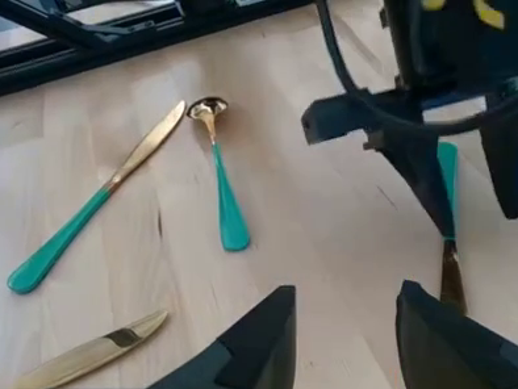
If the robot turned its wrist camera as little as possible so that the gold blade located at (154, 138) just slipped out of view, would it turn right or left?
right
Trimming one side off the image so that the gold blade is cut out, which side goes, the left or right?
left
